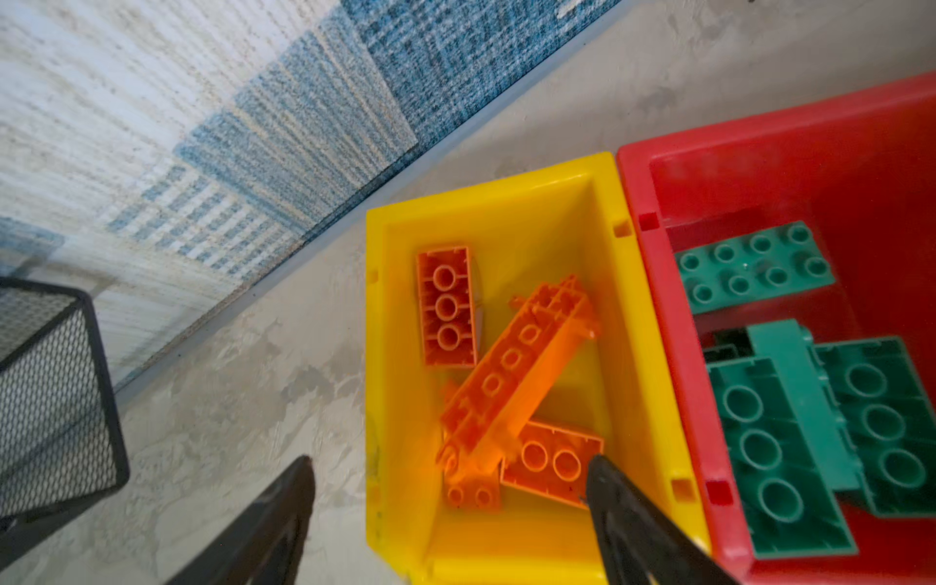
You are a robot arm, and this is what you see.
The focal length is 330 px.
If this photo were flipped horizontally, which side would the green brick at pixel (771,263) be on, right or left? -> left
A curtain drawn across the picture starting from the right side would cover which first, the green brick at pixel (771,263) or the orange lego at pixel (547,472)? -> the green brick
